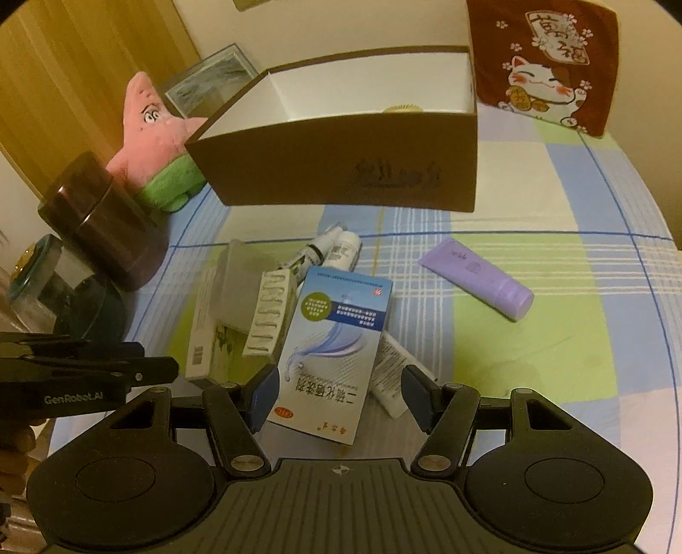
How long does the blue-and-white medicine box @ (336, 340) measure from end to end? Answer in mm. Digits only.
116

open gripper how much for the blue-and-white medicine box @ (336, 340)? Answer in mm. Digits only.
63

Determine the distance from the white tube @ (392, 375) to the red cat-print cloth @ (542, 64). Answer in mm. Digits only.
470

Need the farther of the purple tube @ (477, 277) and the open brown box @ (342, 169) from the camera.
open brown box

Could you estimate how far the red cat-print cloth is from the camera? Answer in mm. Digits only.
297

